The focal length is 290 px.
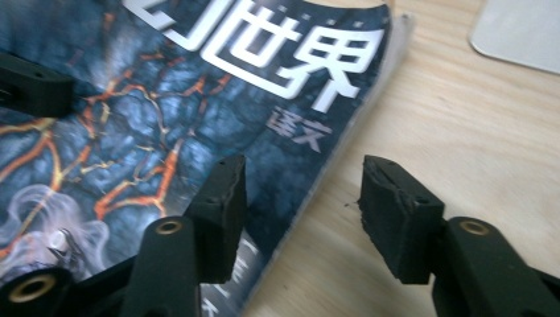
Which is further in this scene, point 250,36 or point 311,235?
point 250,36

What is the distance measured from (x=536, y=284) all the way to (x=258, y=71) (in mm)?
118

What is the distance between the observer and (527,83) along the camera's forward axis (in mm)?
116

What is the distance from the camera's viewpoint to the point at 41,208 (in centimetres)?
13.7

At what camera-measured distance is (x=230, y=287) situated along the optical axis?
0.354 ft

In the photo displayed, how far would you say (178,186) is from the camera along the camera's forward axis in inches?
4.89

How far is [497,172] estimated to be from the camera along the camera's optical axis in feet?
0.35

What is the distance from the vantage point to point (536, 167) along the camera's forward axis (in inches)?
4.14

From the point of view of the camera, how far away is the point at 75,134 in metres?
0.14

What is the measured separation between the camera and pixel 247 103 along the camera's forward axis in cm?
12.9

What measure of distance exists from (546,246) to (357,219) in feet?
0.20

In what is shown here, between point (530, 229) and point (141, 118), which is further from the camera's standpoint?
point (141, 118)

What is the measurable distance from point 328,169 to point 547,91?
92 mm

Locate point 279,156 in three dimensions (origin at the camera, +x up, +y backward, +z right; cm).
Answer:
(0.1, -11.4, 0.0)

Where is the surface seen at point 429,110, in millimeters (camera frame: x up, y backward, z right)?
(20, -121, 64)

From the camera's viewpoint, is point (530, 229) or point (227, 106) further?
point (227, 106)

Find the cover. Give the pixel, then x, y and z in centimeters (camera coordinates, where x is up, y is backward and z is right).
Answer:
(164, 99), at (2.8, -13.8, -5.5)

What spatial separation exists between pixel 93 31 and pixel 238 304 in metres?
0.15
